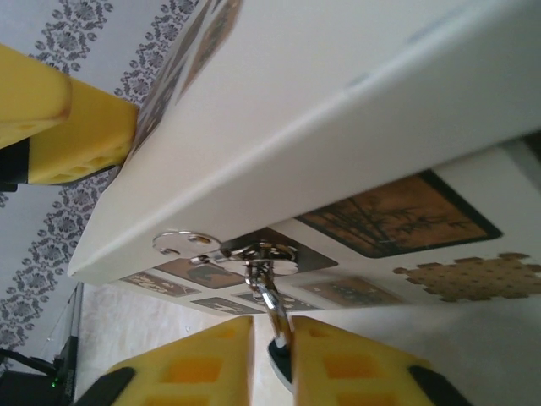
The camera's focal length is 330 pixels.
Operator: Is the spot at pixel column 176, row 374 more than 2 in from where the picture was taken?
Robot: yes
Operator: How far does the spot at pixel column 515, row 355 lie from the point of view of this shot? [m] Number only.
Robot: 0.080
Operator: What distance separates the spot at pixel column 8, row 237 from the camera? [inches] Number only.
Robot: 23.1
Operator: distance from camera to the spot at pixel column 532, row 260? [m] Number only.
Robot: 0.065
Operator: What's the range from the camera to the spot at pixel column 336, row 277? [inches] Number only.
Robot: 3.7
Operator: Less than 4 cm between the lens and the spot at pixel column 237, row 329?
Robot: no
